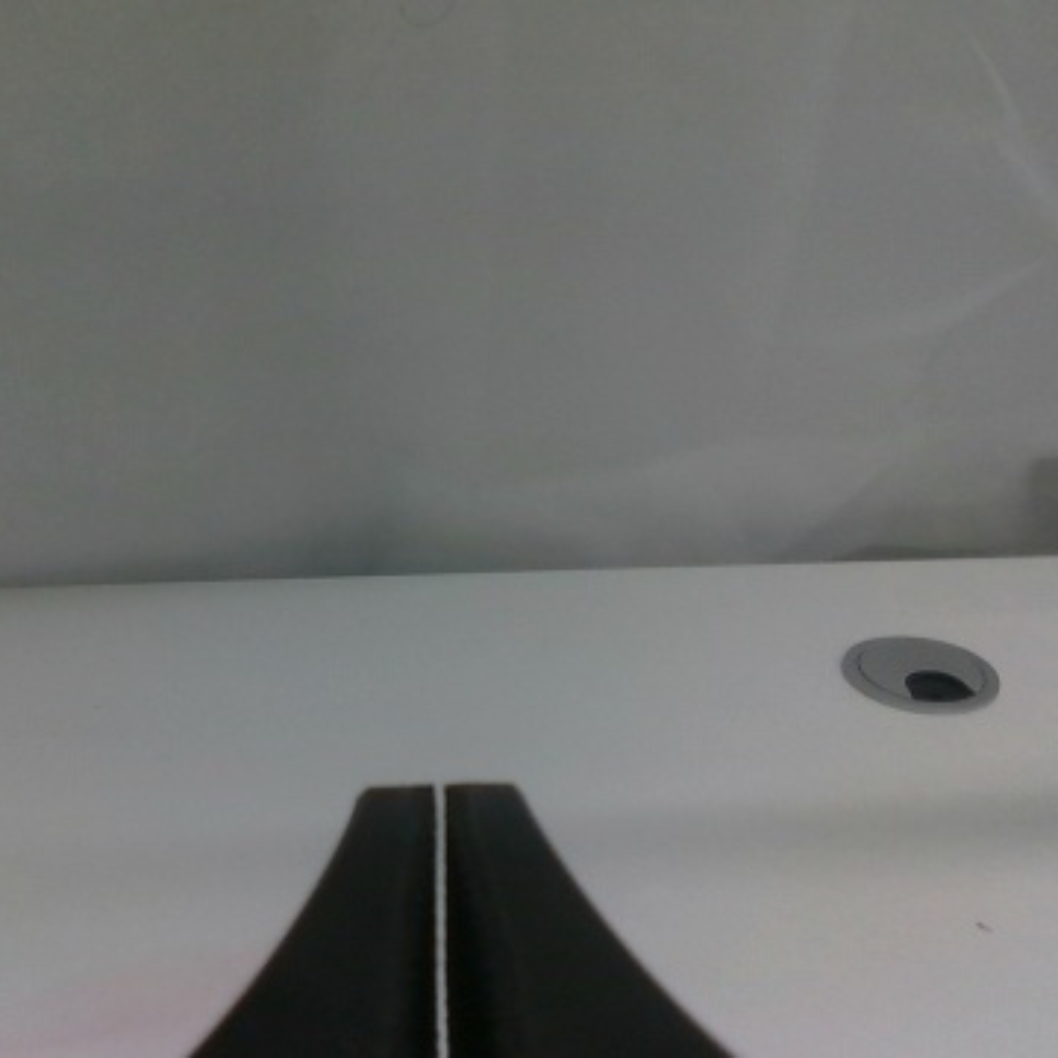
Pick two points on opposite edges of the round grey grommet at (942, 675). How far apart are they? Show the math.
Physical span ≈ 5.6 cm
Edge pixels: (847, 675), (997, 675)
Span in pixels = 997 − 847 = 150 px
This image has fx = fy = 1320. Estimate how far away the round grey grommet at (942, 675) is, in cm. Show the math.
Distance from the camera = focal length × physical span / span in pixels = 1320 × 5.6 / 150 = 49.3 cm
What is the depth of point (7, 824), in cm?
44.1
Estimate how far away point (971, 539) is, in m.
0.652
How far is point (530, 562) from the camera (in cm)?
63.1
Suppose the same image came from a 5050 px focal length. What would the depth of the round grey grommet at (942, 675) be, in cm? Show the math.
Distance from the camera = focal length × physical span / span in pixels = 5050 × 5.6 / 150 = 188.5 cm
